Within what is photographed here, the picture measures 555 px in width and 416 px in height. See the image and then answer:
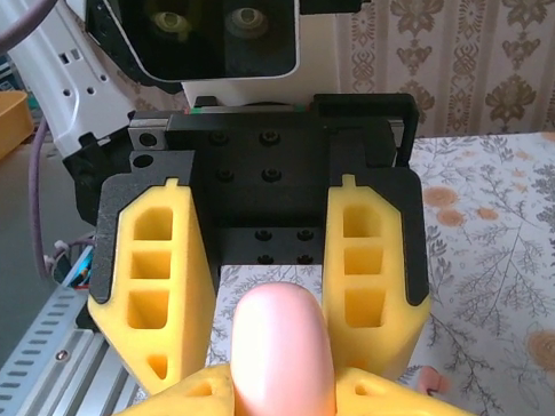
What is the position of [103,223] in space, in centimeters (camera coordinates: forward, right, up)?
(12.7, -4.9, -0.4)

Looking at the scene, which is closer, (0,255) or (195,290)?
(195,290)

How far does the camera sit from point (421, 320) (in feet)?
0.364

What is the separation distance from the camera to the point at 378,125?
145mm

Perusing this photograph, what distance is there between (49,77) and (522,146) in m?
0.545

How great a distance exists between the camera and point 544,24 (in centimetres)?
59.3

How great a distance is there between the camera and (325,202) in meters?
0.163

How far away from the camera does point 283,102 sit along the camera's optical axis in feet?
0.504

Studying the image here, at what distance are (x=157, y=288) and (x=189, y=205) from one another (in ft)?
0.083

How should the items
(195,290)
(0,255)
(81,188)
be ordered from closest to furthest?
(195,290) → (81,188) → (0,255)

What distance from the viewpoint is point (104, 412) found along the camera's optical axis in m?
0.335

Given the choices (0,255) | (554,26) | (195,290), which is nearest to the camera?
(195,290)

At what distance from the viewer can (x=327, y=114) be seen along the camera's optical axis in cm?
14.8

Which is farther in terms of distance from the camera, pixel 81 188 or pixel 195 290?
pixel 81 188

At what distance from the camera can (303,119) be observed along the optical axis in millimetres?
143

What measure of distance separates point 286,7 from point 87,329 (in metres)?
0.382

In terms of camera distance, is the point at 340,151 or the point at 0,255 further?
the point at 0,255

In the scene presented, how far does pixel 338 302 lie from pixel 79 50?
33.2cm

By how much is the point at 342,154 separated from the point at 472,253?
34.3cm

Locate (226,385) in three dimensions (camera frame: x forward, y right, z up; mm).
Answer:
(82, -10, -33)

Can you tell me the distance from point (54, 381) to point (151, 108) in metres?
0.469

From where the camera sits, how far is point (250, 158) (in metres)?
0.148

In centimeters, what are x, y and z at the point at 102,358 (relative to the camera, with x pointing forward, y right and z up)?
(37.7, -15.0, -12.9)
